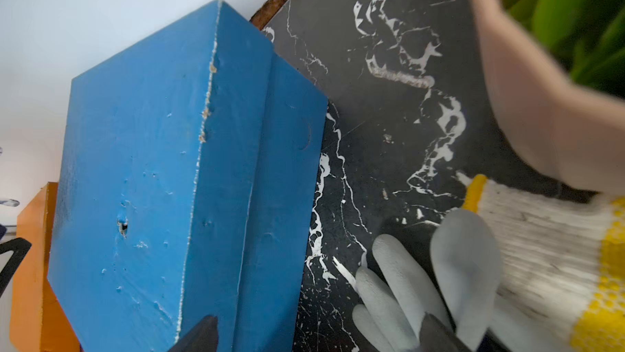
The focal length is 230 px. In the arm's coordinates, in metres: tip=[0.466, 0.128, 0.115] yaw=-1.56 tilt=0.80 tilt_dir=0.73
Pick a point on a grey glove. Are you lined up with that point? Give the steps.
Grey glove: pixel (411, 288)
Where the gripper would land, going straight down: (385, 284)
Gap right in the image ≈ 0.018 m
Gap up in the image ≈ 0.001 m
Image right, in the arm's axes = (cos(yaw), sin(yaw)) = (cos(-1.56), sin(-1.56)) = (0.011, -1.000)
Image up, in the arm's axes = (-sin(yaw), cos(yaw)) = (1.000, 0.011)
Move = gap right × image right + gap up × image up = 0.018 × (0.011, -1.000) + 0.001 × (1.000, 0.011) = (0.001, -0.018) m
Goal = tip + move = (0.466, 0.128) + (0.001, -0.018) = (0.467, 0.110) m
Distance to move = √(0.001² + (-0.018)²) = 0.018 m
Lined up (within 0.02 m)? 0.018 < 0.02, so yes
